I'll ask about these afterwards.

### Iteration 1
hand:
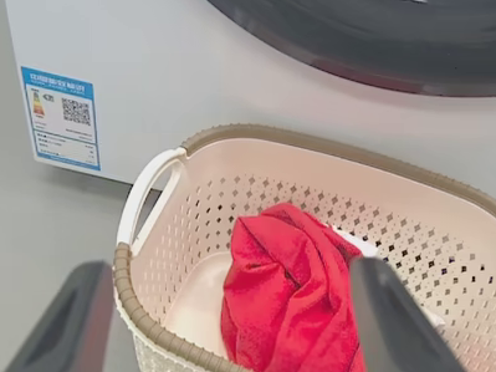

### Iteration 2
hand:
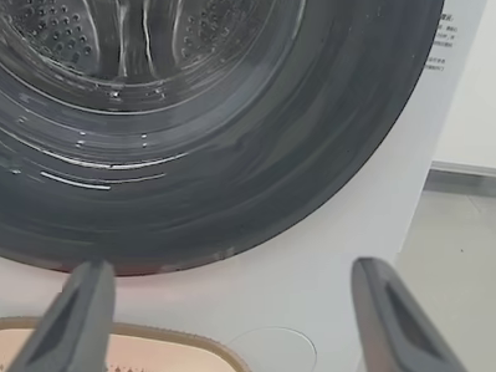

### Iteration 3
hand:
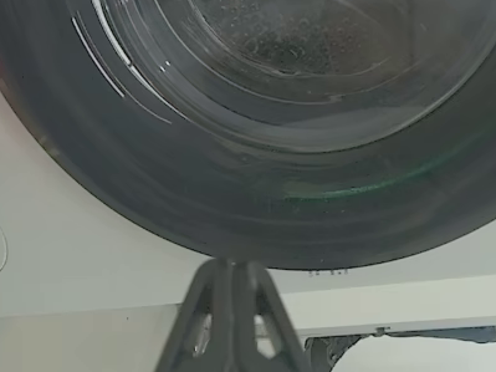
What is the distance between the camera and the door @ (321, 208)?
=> Approximately 47.2 centimeters.
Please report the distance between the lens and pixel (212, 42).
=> Depth: 46.7 centimeters.
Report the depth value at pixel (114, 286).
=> 56.8 centimeters from the camera.
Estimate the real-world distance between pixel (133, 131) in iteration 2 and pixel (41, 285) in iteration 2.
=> roughly 16.6 centimeters
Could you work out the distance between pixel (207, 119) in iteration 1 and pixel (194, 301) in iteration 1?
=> About 14.1 centimeters apart.
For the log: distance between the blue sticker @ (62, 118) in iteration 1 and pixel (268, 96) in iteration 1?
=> It's about 18.3 centimeters.
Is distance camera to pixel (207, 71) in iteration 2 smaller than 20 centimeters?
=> no
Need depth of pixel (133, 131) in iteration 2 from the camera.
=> About 49.5 centimeters from the camera.
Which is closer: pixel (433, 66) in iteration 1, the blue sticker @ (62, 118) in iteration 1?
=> Pixel (433, 66) in iteration 1 is closest.
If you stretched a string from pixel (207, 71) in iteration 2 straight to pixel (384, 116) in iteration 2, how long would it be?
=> approx 14.2 centimeters
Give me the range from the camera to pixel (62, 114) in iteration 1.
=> It's 51.9 centimeters away.
